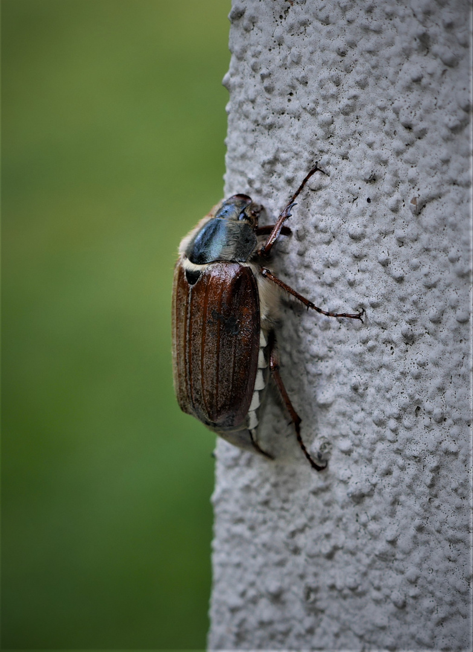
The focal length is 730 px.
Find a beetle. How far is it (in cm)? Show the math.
Location: (232, 319)
Edge pixels: (229, 442), (232, 197)
Size in pixels = √((232 − 229)² + (442 − 197)²) = 245 px
Real size ≈ 2.5 cm
Depth = focal length × real size / size in pixels = 730 × 2.5 / 245 = 7.4 cm
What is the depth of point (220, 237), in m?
0.078
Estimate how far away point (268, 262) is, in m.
0.077
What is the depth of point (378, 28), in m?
0.063
